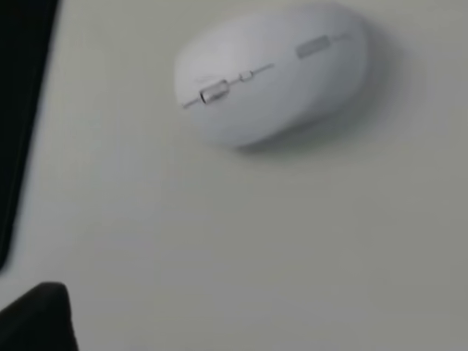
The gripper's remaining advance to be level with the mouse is 17 cm.
